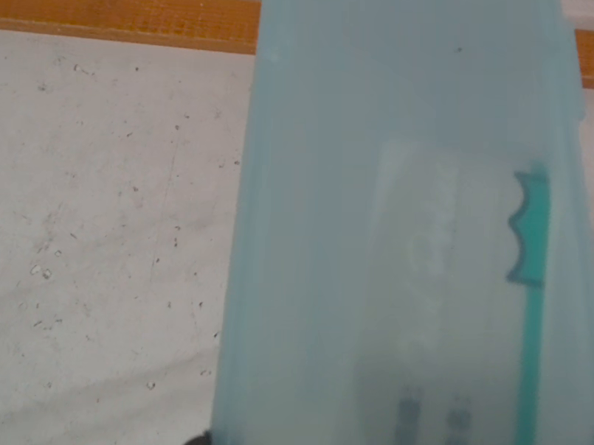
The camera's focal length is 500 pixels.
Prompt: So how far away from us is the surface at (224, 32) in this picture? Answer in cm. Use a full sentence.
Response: The surface at (224, 32) appears at a camera distance of 21.2 cm.

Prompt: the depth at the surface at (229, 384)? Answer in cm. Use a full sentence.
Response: In camera coordinates, the surface at (229, 384) has a depth of 9.5 cm.

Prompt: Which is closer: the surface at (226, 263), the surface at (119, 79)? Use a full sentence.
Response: Between the surface at (226, 263) and the surface at (119, 79), the lens is nearest to the surface at (226, 263).

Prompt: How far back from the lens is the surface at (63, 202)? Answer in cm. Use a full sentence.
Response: The scene depth at the surface at (63, 202) is 23.1 cm.

